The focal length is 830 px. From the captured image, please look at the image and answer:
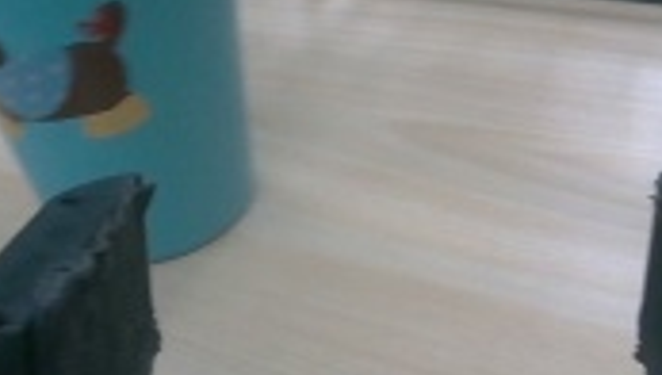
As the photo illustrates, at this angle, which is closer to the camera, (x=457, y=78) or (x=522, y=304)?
(x=522, y=304)

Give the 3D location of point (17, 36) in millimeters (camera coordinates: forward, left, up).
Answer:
(178, 68, 33)

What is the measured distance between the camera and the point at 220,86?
8.22 inches

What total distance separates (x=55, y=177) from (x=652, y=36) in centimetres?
20.9

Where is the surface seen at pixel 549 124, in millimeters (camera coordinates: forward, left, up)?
(258, -68, 20)

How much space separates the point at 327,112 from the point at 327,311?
95mm

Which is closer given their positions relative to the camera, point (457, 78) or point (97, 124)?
point (97, 124)

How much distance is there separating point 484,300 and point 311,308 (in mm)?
42

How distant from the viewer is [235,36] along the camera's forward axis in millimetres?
213

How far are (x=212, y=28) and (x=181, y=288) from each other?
68 millimetres

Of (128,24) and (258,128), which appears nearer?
(128,24)

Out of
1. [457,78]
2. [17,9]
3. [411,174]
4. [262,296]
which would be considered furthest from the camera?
[457,78]

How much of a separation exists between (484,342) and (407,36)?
0.524 feet

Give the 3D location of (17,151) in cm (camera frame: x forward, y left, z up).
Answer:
(20.8, 7.9, 0.9)

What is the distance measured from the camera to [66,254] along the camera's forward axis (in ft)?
0.263

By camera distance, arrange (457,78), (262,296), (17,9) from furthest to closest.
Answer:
(457,78)
(262,296)
(17,9)

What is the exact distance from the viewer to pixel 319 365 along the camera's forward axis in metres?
0.191

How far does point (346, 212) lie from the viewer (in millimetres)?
236

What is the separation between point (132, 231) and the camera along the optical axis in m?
0.092

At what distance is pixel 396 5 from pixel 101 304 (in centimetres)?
27.7

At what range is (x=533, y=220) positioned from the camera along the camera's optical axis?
8.74 inches

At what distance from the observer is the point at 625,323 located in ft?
0.619

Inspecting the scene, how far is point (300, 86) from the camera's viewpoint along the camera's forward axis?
0.980ft
